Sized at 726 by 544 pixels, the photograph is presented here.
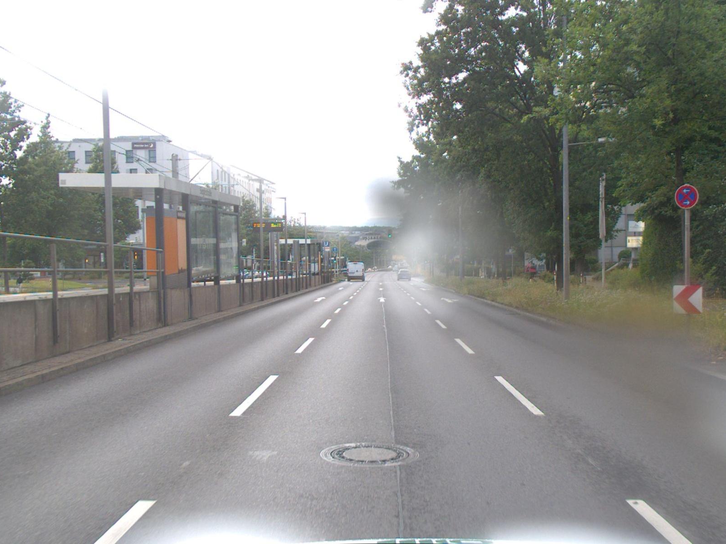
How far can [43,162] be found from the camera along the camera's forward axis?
176 feet

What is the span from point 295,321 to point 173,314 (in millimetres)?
4273

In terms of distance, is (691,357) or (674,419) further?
(691,357)

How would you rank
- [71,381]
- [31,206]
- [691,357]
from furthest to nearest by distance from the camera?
[31,206]
[691,357]
[71,381]

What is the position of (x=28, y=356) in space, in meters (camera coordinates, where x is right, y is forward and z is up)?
(-4.88, 10.96, -1.18)

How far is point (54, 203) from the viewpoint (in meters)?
59.0

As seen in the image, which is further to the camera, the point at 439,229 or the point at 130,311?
the point at 439,229

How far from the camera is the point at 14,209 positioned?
5034 centimetres

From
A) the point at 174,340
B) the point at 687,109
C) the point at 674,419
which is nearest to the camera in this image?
the point at 674,419

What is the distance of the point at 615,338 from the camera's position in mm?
15535

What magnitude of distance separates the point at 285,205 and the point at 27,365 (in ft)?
97.8

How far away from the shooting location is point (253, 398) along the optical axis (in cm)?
898

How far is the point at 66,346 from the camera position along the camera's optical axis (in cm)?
1220

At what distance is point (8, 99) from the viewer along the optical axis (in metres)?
52.0

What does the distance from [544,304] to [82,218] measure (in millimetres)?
47349

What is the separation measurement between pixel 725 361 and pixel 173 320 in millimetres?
12606

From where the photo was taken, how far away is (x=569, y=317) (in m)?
19.8

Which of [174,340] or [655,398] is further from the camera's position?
[174,340]

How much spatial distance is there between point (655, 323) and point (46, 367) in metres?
10.9

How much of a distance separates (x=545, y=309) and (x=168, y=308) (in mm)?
11966

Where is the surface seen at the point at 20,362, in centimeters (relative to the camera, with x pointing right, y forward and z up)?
(-489, 1070, -123)

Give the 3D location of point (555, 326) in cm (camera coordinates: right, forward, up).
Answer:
(520, 1959, -141)

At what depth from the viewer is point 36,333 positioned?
1124 cm
